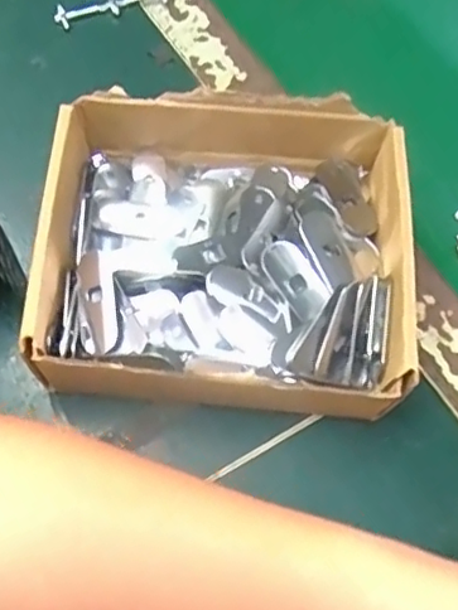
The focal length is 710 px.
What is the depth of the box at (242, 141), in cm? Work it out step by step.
Opposite edges: (30, 254), (415, 254)
Actual size ≈ 18.9 cm
Apparent size = 415 - 30 = 385 px
Distance from the camera = focal length * actual size / apparent size = 710 * 18.9 / 385 = 34.9 cm
